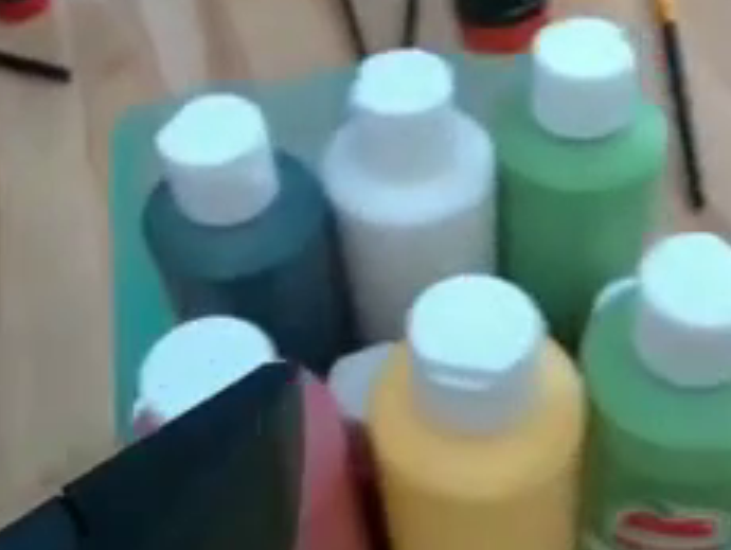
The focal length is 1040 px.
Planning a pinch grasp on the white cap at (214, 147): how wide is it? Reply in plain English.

Somewhere near 2.8 cm.

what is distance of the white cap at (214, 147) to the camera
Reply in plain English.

Close to 25.5 cm.

